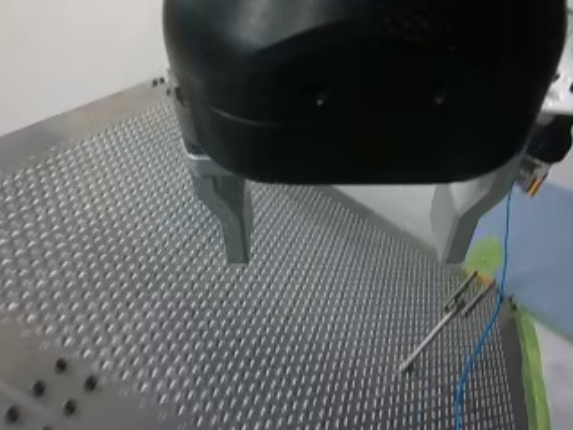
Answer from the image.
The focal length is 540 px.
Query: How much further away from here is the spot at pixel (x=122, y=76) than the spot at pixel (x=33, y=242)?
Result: around 1010 millimeters
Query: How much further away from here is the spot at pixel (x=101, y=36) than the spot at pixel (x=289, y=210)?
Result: around 649 millimeters
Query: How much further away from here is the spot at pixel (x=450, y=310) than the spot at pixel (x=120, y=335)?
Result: around 134 millimeters
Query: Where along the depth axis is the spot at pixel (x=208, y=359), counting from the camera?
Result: around 561 millimeters
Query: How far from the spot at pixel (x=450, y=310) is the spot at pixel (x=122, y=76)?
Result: around 1248 millimeters
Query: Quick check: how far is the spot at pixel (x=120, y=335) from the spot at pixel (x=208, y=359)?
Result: around 91 millimeters
